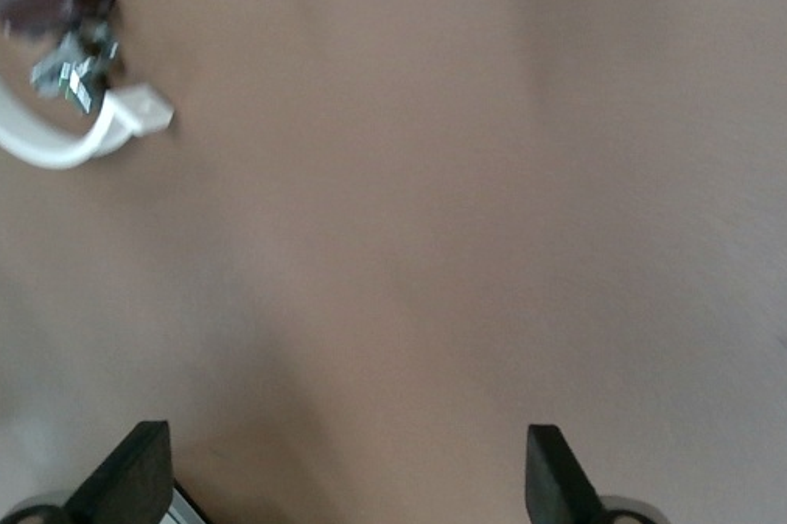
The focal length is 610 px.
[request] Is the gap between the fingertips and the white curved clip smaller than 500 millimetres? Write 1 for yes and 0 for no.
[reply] 1
